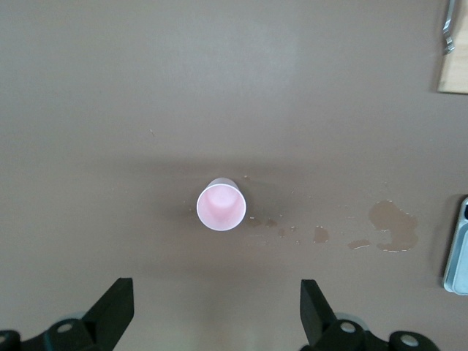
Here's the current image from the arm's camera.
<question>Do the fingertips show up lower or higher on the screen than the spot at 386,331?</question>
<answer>higher</answer>
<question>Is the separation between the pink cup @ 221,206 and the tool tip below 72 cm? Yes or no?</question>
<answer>yes</answer>
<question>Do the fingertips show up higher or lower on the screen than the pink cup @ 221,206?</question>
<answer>lower</answer>
